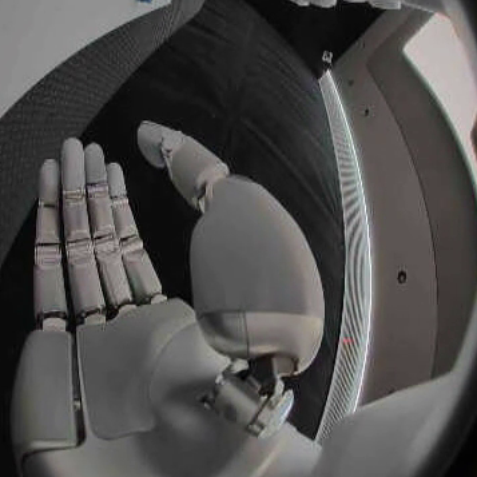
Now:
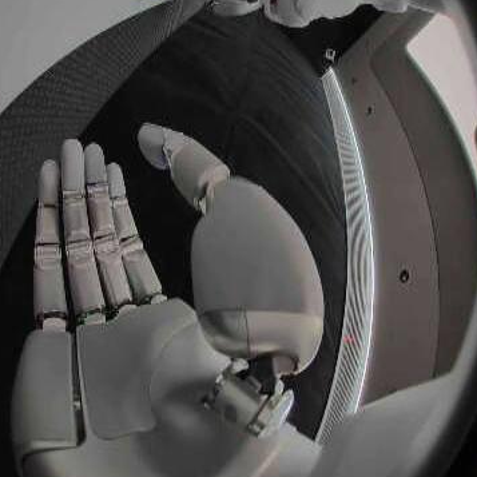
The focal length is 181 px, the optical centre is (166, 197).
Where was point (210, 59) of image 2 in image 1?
[208, 62]
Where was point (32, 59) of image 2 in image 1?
[30, 66]
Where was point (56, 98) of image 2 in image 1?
[54, 103]
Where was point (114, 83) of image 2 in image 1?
[111, 88]
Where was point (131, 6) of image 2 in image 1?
[127, 12]
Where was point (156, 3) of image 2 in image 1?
[153, 8]
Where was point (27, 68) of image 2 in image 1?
[25, 75]
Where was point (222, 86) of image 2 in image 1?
[220, 89]
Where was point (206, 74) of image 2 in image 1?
[204, 77]
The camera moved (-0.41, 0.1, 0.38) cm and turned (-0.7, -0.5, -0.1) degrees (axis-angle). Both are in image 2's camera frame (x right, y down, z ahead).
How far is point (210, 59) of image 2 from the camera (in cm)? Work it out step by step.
In image 1: (208, 62)
Lens distortion: too large to triangulate
Depth by eye ≈ 118.3 cm
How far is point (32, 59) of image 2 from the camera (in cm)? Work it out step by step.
In image 1: (30, 66)
Lens distortion: too large to triangulate
Depth by eye ≈ 11.1 cm
